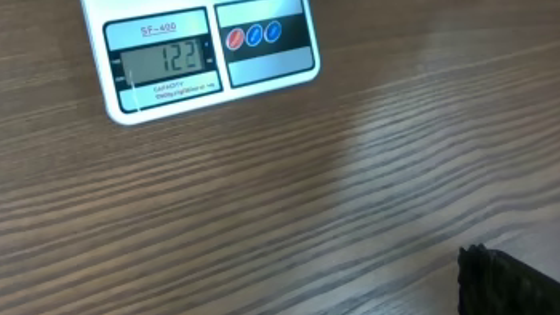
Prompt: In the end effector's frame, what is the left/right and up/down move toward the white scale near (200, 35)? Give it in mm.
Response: 20 left; 43 down

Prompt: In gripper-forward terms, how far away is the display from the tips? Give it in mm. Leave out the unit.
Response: 220

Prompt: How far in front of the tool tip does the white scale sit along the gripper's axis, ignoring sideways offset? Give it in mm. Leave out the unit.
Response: 237

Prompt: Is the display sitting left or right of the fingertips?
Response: left

